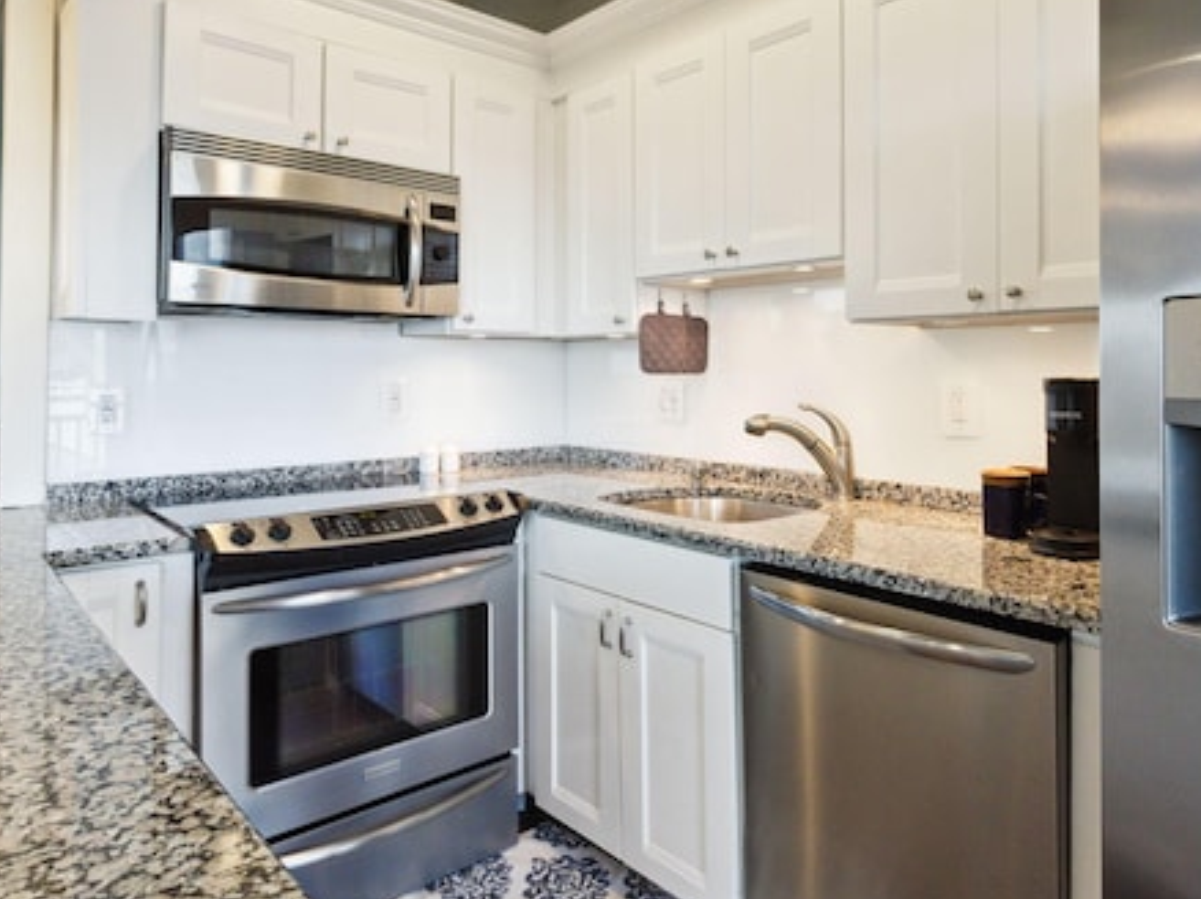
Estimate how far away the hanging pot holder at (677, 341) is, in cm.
263.9
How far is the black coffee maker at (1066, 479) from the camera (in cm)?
159.7
